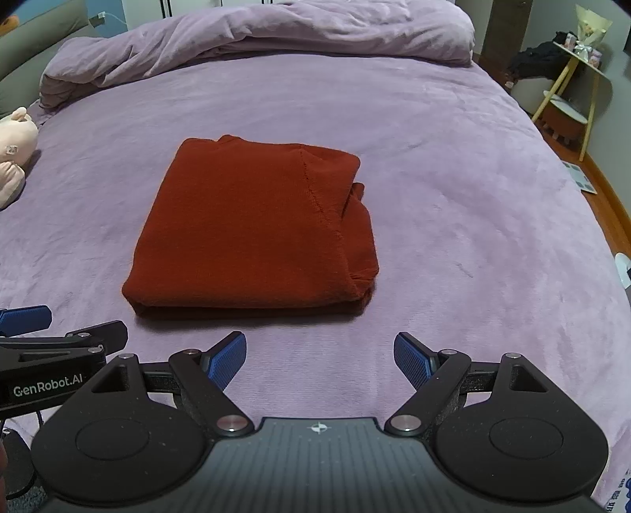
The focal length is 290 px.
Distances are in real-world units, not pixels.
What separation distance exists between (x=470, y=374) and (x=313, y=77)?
66.6 centimetres

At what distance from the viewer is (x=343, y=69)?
0.593 metres

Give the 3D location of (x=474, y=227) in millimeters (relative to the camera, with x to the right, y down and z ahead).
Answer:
(181, -46, 307)

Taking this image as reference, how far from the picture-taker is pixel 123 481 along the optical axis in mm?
33

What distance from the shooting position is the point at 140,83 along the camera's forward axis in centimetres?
66.1

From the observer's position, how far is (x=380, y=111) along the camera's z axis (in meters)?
0.461

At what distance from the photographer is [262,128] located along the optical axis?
1.426 ft

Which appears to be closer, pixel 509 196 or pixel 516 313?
pixel 516 313

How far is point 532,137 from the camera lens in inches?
17.98

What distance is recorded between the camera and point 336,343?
0.236 metres

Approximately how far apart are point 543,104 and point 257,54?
176.1cm

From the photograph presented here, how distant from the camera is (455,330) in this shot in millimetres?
236

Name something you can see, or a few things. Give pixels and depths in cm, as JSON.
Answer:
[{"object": "rust-red garment", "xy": [252, 229], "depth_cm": 25.2}, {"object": "rumpled duvet", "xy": [275, 35], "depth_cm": 64.0}]

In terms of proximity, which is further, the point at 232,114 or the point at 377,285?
the point at 232,114

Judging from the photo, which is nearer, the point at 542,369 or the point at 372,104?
the point at 542,369

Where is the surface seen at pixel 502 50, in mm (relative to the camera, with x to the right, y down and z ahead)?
(1989, -2350, 2056)

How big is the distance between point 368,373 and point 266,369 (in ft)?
0.266

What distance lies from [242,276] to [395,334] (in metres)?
0.136
